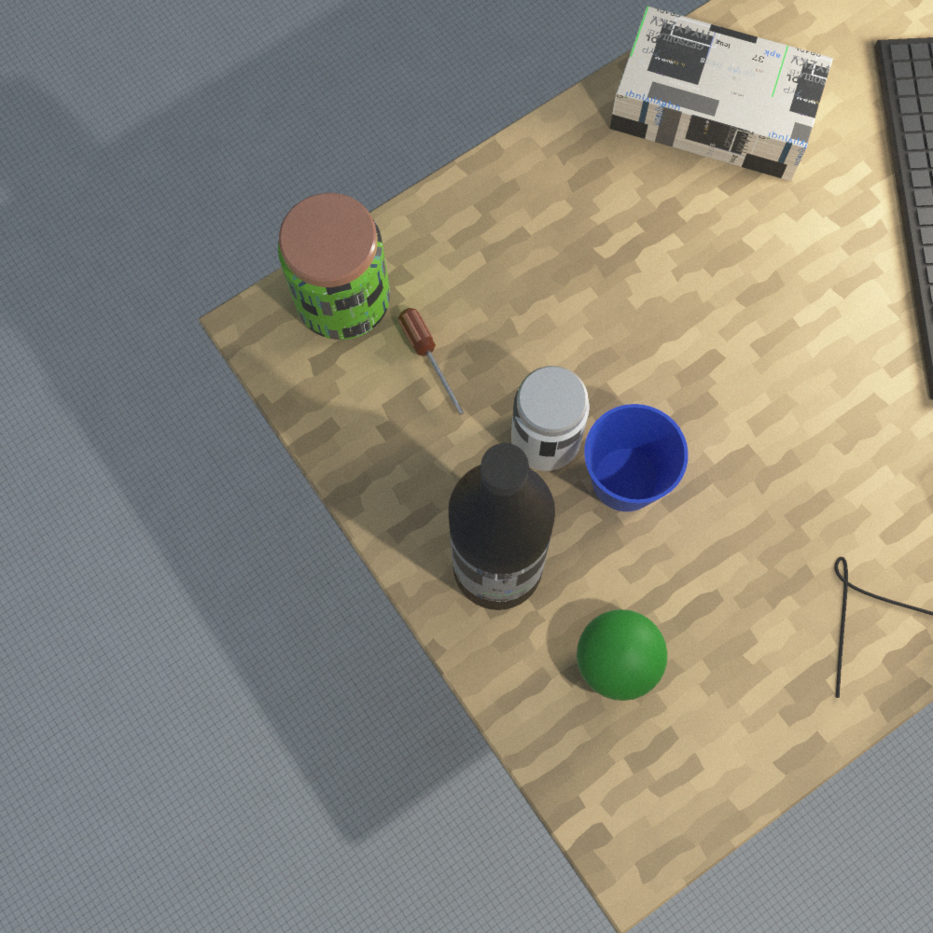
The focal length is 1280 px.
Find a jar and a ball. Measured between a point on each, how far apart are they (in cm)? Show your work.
Jar: pixel (550, 417), depth ≈ 100.9 cm
Ball: pixel (621, 655), depth ≈ 99.2 cm
Offset in the image plane ≈ 19.3 cm
Depth offset = 100.9 - 99.2 = 1.7 cm
Total distance = √(offset in the image plane² + depth offset²) = √(19.3² + 1.7²) = 19.4 cm
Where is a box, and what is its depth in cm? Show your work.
Location: (719, 93)
Opposite edges: (626, 65), (814, 120)
Size in pixels = √((814 - 626)² + (120 - 65)²) = 196 px
Real size ≈ 17.4 cm
Distance = focal length · real size / size in pixels = 1280 · 17.4 / 196 = 113.6 cm
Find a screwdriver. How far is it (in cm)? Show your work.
Location: (424, 345)
Opposite edges: (404, 309), (462, 414)
Size in pixels = √((462 - 404)² + (414 - 309)²) = 120 px
Real size ≈ 10.8 cm
Distance = focal length · real size / size in pixels = 1280 · 10.8 / 120 = 115.2 cm
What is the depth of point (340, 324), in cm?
110.4
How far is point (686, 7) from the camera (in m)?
1.994
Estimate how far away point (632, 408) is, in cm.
104.4
